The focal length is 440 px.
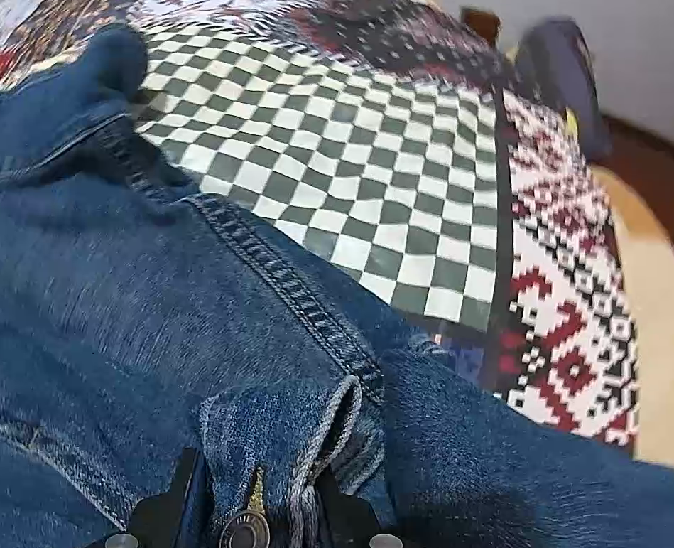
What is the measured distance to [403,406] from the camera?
123 millimetres

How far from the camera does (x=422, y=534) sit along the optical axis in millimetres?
101

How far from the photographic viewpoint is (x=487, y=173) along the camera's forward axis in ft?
0.772

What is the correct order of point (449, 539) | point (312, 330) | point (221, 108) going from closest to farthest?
point (449, 539) < point (312, 330) < point (221, 108)

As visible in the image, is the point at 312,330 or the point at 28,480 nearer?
the point at 28,480

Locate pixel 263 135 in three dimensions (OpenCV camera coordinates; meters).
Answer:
(-0.039, -0.080, 0.240)

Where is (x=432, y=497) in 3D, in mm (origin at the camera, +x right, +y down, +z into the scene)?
(28, 57, 103)

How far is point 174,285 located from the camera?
0.169 m

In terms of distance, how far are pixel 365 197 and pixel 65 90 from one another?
168mm

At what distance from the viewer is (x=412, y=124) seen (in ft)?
0.846

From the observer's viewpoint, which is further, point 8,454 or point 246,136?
point 246,136

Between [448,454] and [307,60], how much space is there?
28.0 centimetres

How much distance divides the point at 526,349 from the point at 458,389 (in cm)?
6.5

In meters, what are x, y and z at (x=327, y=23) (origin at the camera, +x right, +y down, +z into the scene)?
(0.002, -0.219, 0.336)

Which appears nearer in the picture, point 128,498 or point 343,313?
point 128,498

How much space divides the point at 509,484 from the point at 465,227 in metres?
0.132

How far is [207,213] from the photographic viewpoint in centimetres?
18.0

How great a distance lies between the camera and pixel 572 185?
236mm

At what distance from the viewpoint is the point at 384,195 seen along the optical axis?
0.219 meters

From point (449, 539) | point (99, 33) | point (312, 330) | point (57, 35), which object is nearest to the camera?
point (449, 539)

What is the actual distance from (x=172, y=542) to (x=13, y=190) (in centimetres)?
20.1

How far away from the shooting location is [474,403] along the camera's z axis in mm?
119
